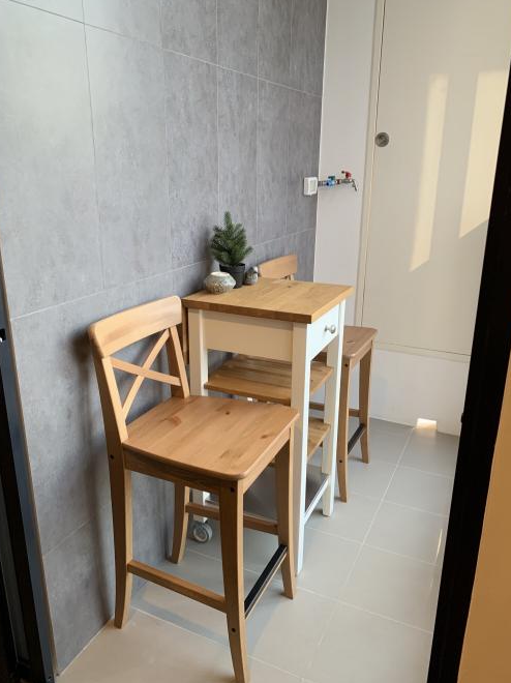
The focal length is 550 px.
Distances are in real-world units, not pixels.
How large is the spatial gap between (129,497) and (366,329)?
4.33ft

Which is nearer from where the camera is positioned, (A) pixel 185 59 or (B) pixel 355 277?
(A) pixel 185 59

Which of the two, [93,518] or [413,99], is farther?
[413,99]

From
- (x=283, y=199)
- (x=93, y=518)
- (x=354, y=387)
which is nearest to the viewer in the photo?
(x=93, y=518)

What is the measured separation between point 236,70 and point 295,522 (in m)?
1.58

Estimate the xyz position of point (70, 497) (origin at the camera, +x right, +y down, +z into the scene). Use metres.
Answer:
(-0.49, 0.41, 1.45)

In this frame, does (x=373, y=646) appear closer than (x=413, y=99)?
Yes

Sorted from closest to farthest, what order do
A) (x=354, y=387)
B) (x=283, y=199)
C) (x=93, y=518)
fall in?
(x=93, y=518)
(x=283, y=199)
(x=354, y=387)

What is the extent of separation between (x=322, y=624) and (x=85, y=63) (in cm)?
167

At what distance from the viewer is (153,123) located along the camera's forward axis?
5.09ft

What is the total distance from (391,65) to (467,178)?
2.05 ft

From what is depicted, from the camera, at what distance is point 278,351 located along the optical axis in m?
1.67

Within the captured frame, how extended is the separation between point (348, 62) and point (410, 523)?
2101 mm

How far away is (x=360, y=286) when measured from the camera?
2828mm

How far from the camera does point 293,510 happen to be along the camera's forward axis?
183cm

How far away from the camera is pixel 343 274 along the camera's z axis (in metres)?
2.87

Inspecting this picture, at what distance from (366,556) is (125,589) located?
0.86 m

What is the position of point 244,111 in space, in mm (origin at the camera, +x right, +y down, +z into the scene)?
(-40, -849, 2016)

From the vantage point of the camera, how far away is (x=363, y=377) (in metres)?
2.43

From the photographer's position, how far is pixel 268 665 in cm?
151

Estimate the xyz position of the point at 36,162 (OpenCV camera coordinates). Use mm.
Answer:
(-480, -392, 1199)

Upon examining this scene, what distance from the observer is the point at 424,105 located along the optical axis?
97.3 inches

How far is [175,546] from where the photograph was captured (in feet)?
6.09
